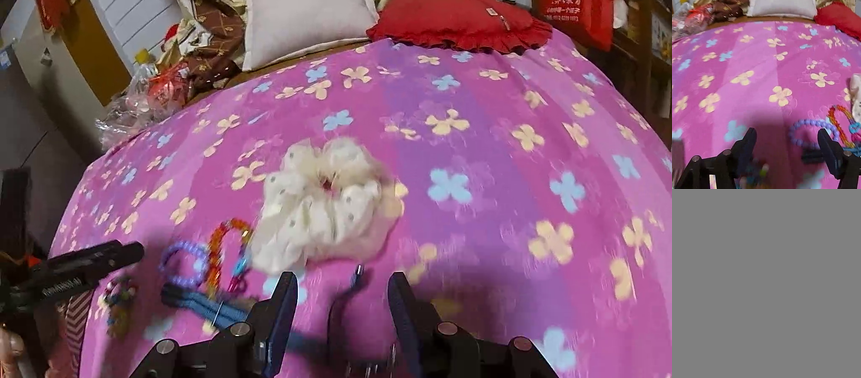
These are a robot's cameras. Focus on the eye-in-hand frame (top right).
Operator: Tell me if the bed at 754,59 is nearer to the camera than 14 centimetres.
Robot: no
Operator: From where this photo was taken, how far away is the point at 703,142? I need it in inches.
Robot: approx. 6.0 inches
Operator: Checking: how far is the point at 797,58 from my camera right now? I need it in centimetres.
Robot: approx. 25.2 centimetres
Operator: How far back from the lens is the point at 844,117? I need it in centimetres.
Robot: approx. 16.6 centimetres
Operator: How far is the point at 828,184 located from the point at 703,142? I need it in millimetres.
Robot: approx. 201 millimetres
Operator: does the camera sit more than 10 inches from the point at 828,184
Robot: no
